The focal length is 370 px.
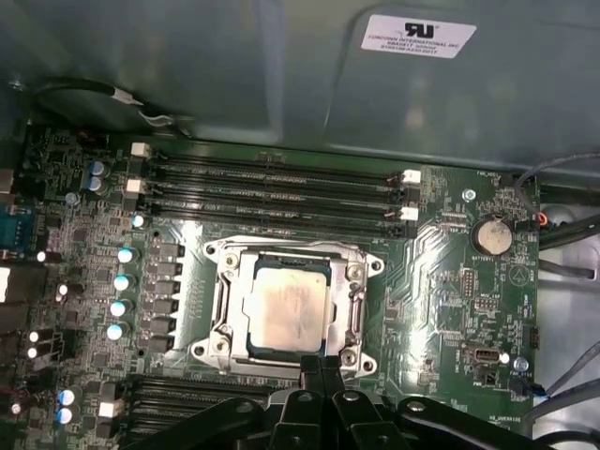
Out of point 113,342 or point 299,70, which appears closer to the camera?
point 299,70

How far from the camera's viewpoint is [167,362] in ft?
0.67

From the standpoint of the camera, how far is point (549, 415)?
221 mm

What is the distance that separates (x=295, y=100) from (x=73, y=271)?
0.15 metres

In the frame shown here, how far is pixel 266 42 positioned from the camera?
0.12 meters

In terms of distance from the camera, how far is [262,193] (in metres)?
0.21

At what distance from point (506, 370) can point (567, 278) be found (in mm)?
74

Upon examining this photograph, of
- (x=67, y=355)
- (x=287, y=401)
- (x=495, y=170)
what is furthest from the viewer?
(x=495, y=170)

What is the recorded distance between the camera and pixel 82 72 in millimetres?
155

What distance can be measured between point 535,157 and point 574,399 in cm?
12.2

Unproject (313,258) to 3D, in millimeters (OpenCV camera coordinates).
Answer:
(9, 16, 207)

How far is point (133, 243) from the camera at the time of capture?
20.9cm

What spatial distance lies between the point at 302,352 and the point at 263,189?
92mm

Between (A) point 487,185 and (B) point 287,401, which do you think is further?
(A) point 487,185

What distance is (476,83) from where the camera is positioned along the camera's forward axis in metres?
0.13

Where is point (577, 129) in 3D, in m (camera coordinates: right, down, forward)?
(0.122, -0.043, 0.160)

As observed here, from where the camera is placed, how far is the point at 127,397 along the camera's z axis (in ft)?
0.62

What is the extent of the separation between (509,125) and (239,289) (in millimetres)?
153

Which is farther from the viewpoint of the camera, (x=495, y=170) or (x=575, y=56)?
(x=495, y=170)

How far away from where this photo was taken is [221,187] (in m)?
0.21

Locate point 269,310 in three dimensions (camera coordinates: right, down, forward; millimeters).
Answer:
(-15, 44, 200)

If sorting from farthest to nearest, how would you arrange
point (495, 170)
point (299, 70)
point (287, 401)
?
point (495, 170), point (299, 70), point (287, 401)

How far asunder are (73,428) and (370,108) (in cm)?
22.3
